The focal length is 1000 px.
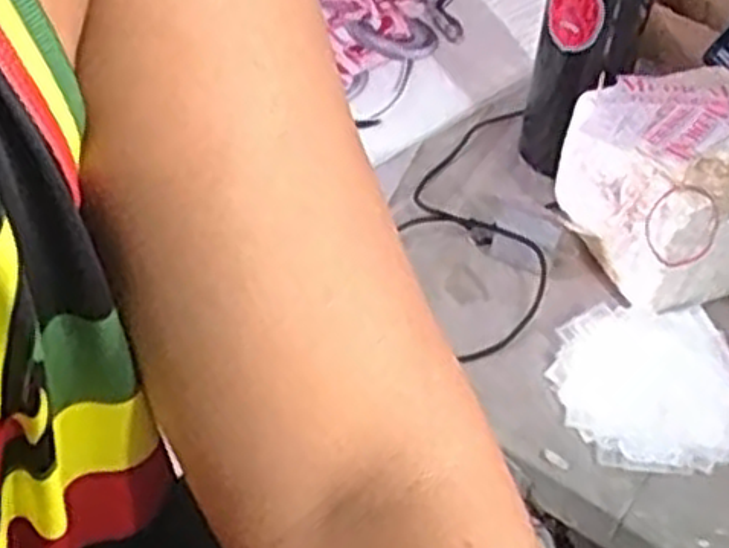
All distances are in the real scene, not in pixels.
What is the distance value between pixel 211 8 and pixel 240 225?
53 millimetres

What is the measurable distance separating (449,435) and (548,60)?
1.926 feet

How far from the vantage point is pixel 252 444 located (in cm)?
26.9

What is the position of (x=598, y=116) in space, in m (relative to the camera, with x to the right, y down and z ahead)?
(0.172, -0.115, 0.724)

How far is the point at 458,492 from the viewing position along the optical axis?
11.27 inches

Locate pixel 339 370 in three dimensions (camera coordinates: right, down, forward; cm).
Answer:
(-0.6, 2.5, 26.4)

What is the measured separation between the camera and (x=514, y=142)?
862 mm

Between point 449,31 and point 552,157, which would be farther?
point 449,31

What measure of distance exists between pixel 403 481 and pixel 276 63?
0.391 ft

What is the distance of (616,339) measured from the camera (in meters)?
0.709

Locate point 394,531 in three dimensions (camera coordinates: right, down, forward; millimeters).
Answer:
(8, 71, 283)

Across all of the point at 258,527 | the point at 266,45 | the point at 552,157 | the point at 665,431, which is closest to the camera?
the point at 266,45

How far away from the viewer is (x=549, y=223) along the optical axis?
2.508ft

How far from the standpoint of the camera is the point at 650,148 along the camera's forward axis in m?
0.687

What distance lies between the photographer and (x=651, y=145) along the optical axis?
68.7 cm

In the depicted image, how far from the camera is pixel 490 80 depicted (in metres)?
0.918

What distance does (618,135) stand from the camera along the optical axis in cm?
69.8

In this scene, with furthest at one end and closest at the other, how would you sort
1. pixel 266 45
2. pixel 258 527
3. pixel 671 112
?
pixel 671 112, pixel 258 527, pixel 266 45

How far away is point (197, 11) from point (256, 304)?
74 millimetres

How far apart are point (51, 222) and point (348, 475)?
0.108m

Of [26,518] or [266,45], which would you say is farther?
[26,518]

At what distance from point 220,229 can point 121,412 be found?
2.87 inches
